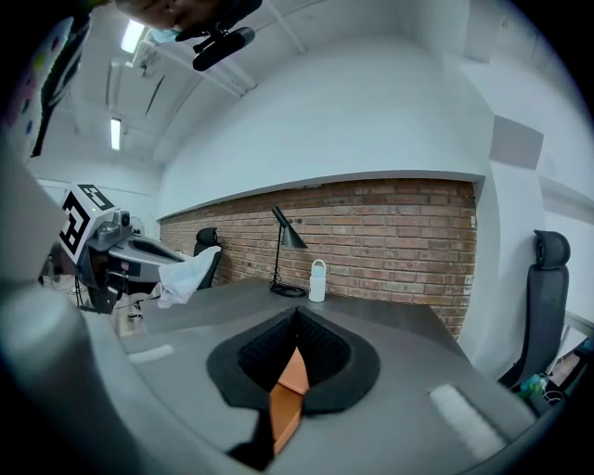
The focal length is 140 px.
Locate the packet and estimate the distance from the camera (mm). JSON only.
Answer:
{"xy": [185, 274], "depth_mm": 146}

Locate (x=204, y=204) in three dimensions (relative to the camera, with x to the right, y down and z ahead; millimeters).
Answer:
(-1071, -383, 1468)

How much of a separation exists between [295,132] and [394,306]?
1228 millimetres

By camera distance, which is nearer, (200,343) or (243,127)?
(200,343)

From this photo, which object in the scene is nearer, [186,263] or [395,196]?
[186,263]

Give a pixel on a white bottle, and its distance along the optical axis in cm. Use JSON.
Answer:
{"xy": [317, 279], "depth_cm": 71.3}

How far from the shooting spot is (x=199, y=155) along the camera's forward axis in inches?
64.32

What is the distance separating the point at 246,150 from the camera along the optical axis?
1.079 m

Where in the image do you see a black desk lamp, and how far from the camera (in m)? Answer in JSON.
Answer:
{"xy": [286, 236], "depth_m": 0.798}

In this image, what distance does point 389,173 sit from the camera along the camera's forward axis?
0.601 m

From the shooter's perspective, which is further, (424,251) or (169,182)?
(169,182)

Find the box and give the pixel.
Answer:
[290,391]

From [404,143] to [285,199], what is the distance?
0.822m

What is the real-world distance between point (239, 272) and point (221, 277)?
0.342 meters

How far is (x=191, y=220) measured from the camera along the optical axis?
1.846m

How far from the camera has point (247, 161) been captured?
1060 mm

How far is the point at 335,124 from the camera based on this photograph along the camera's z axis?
2.311ft

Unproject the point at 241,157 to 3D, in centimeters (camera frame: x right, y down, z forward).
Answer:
(-47.6, -70.8, 110.3)

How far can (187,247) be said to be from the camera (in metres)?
1.921

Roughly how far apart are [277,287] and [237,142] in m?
1.363

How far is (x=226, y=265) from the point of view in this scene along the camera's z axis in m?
1.341
